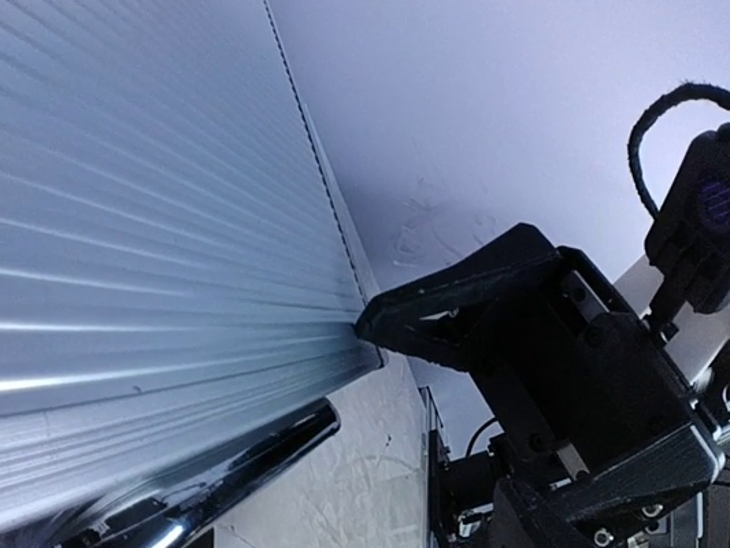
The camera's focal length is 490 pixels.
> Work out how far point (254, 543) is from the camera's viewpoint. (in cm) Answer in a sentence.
The distance between the lens and point (254, 543) is 15.4 centimeters.
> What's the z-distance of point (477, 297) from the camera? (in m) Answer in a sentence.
The range from the camera to point (477, 297) is 0.160 meters.
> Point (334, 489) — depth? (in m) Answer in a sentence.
The distance between the lens and point (334, 489) is 0.246 meters.
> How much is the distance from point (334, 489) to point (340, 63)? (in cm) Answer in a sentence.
The real-world distance between point (334, 489) and point (340, 63) is approximately 57.6 centimeters.
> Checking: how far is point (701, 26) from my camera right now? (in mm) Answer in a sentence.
From where the picture was taken, point (701, 26) is about 555 millimeters away.
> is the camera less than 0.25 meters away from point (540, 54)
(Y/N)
N
